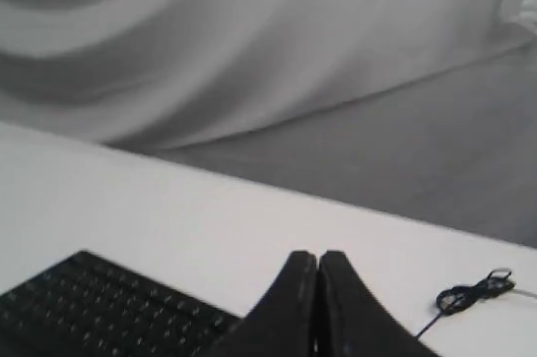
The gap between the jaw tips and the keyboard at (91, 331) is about 404 millimetres.
